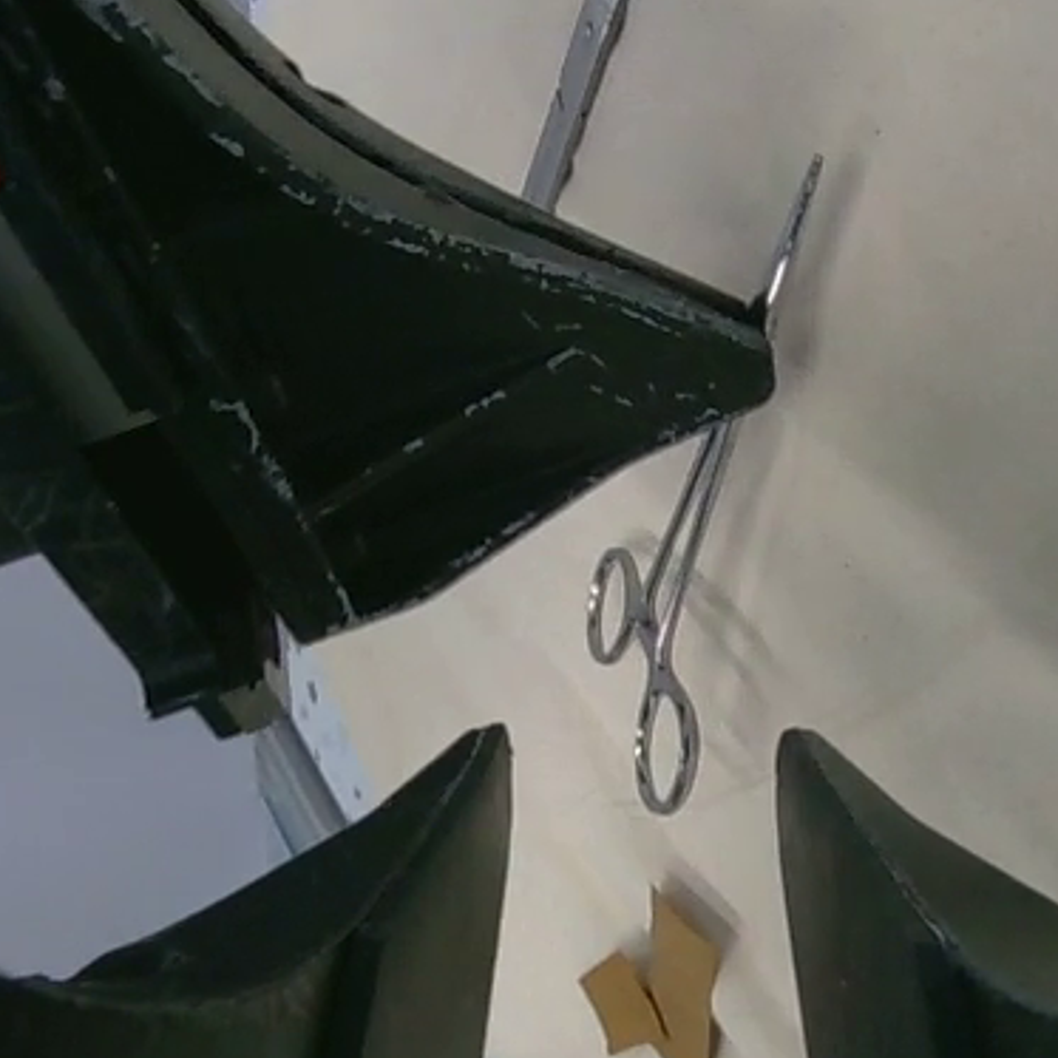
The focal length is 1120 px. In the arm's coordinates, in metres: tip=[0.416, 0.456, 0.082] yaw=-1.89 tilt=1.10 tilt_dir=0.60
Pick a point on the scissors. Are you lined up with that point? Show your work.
Scissors: pixel (650, 602)
Where the gripper would land if lowered vertically: (955, 668)
Error right in the picture ≈ -0.090 m
Error up in the picture ≈ -0.012 m (measured parallel to the ground, though from here the point appears above the landing spot)
Picture right, in the arm's axes = (cos(yaw), sin(yaw)) = (cos(-1.89), sin(-1.89)) = (-0.314, -0.949)
Picture up, in the arm's axes = (-sin(yaw), cos(yaw)) = (0.949, -0.314)
Move = error right * picture right + error up * picture up = -0.090 * (-0.314, -0.949) + (-0.012) * (0.949, -0.314) = (0.017, 0.089) m
Target = tip + move = (0.416, 0.456) + (0.017, 0.089) = (0.433, 0.545) m
Distance to move = sqrt(0.017^2 + 0.089^2) = 0.091 m
Lined up (within 0.02 m)? 0.091 >= 0.02, so no
